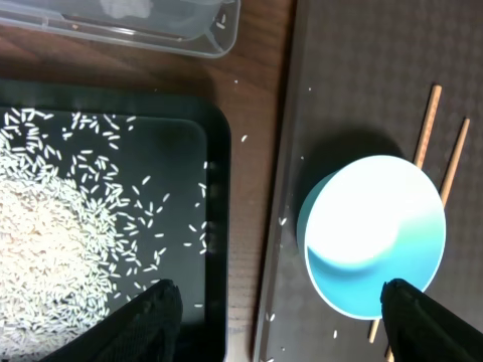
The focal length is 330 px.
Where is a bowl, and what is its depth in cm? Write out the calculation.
Location: (371, 224)
Edges: (308, 271), (439, 199)
Apparent size = √((439 - 308)² + (271 - 199)²) = 149 px
Real size ≈ 11.6 cm
Distance = focal length × real size / apparent size = 330 × 11.6 / 149 = 25.7 cm
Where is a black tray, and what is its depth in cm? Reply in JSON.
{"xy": [177, 139], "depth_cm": 23.1}
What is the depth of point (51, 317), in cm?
21.0
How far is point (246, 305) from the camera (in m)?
0.258
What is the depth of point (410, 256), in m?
0.270
